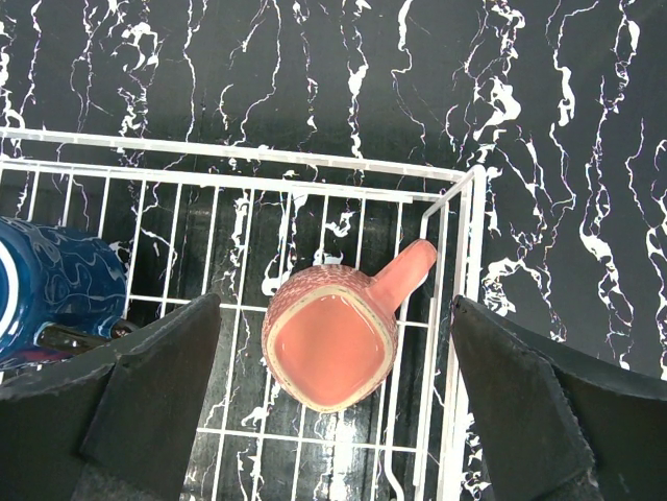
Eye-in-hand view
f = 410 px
The real-world distance between the spot at (405, 30) and the spot at (112, 392) is approximately 361mm.
Looking through the camera, the salmon-pink cup at (331, 336) is about 175mm away.
In terms of distance to the camera, between the spot at (423, 293) and the spot at (24, 466) the larger belongs to the spot at (423, 293).
Seen from the camera, the spot at (441, 29) lies at a depth of 348mm.
Of the two, the spot at (446, 301) and the spot at (112, 392), the one nearest the camera is the spot at (112, 392).
